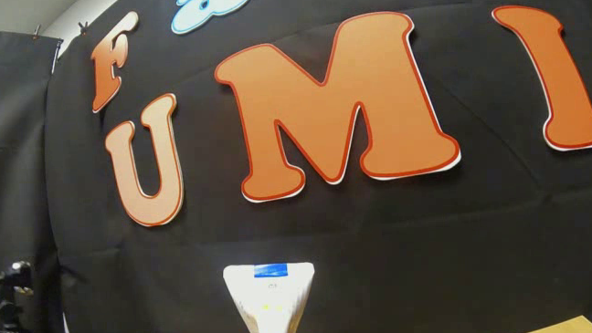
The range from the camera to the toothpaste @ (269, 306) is 13.0 cm.
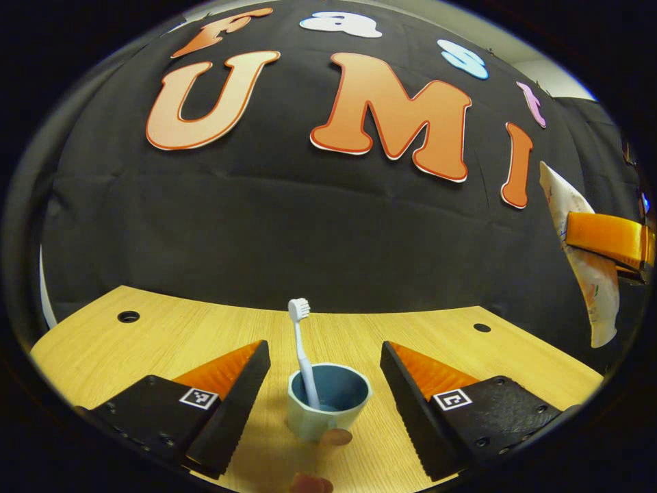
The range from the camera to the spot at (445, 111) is 39.6 cm.
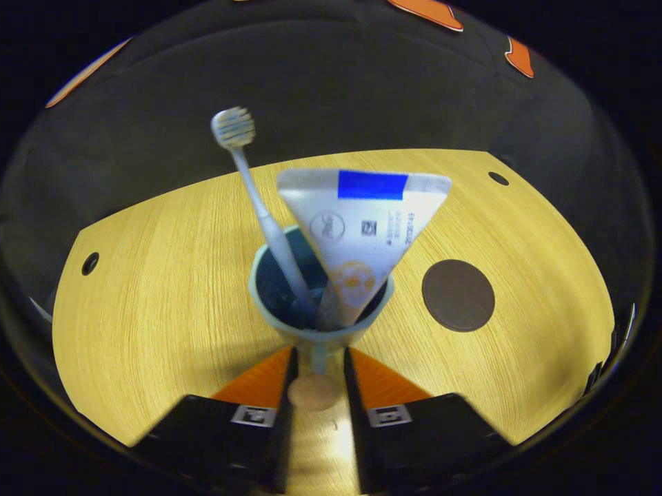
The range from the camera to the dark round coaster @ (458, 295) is 21.6 cm.
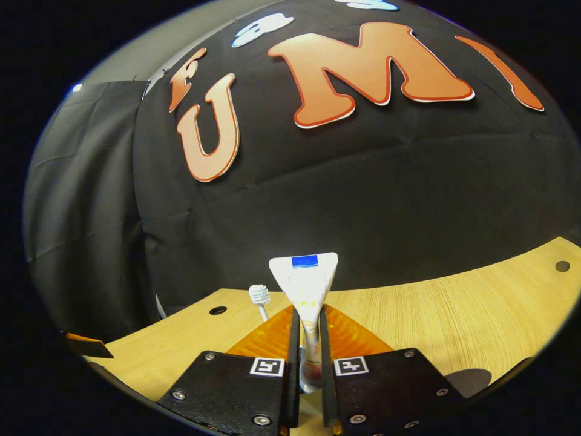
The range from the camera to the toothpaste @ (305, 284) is 14.0 cm.
